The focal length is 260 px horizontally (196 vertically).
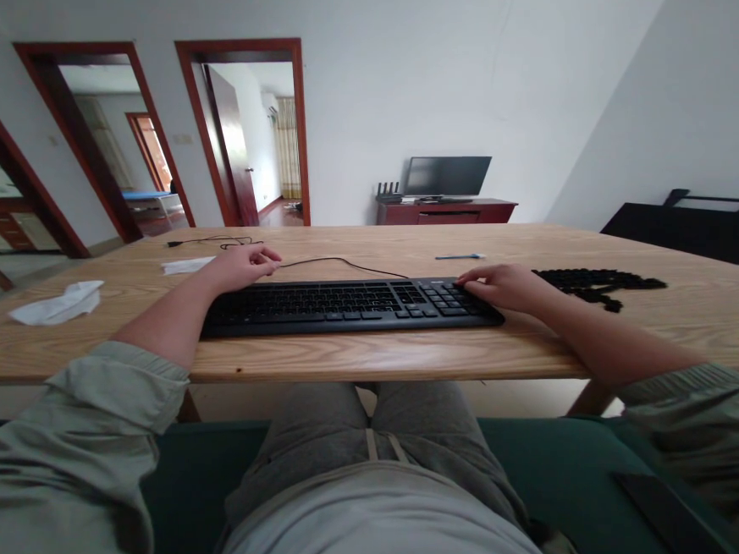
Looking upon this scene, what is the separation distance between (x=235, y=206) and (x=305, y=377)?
3.001 m

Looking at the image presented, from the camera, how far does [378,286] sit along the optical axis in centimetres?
43.8

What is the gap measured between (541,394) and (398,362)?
3.537ft

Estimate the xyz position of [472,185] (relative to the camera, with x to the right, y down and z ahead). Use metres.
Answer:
(0.908, -1.095, 2.650)

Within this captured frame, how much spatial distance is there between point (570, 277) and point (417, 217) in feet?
6.577

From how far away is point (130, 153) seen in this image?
181.20 inches

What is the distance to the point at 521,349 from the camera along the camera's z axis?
0.337 m

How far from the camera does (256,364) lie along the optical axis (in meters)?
0.267

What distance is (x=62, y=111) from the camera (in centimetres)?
166.9

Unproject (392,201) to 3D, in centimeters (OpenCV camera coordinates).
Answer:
(17.5, -88.0, 243.7)

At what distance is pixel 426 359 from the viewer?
0.305 m

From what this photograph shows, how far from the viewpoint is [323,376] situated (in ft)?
0.890

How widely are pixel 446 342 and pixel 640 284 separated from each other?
0.434 m

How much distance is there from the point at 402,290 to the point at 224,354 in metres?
0.282

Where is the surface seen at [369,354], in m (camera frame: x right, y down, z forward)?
(-0.002, 0.119, 0.304)

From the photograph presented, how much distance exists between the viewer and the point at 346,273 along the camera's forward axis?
1.689ft

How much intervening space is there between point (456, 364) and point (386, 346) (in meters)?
0.077

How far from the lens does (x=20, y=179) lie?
1.584 m
